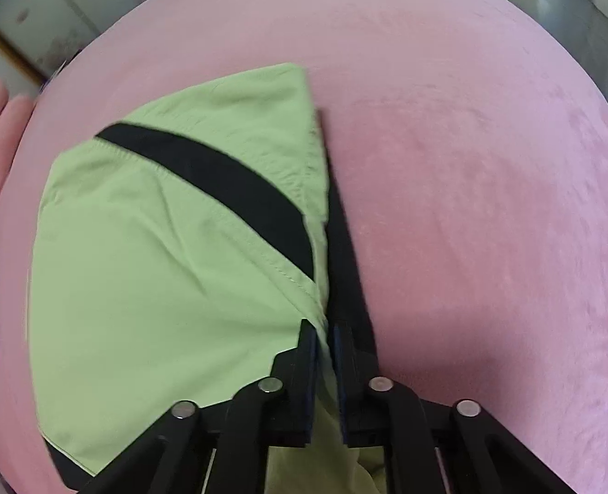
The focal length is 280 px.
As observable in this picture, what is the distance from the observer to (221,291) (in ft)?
0.48

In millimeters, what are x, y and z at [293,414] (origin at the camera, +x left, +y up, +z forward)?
(3, -46, 67)

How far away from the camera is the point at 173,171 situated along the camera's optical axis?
0.18 m

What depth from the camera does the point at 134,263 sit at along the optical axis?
0.17 m

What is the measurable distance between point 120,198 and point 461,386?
0.872 ft

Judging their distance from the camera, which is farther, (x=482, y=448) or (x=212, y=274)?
(x=212, y=274)

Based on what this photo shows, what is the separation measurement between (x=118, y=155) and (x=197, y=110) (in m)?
0.09

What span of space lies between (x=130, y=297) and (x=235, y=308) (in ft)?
0.27

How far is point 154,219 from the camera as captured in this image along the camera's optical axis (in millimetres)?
171

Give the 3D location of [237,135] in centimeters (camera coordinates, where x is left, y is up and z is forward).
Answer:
(4.5, 7.4, 17.4)

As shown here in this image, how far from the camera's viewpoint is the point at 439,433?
6.1 centimetres

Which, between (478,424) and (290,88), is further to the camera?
(290,88)

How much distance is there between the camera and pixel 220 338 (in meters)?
0.14

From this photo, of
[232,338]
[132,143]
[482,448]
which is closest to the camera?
[482,448]

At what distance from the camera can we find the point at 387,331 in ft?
0.46

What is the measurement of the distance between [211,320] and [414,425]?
11.7cm

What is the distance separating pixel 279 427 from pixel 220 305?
0.09 m

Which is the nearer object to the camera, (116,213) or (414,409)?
(414,409)

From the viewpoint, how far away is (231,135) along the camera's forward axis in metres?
0.17

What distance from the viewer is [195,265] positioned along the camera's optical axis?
0.15 meters

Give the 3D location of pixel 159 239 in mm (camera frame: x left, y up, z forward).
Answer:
(94, 6, 165)

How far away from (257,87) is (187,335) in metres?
0.18

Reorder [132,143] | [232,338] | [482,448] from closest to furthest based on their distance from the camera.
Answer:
[482,448] → [232,338] → [132,143]
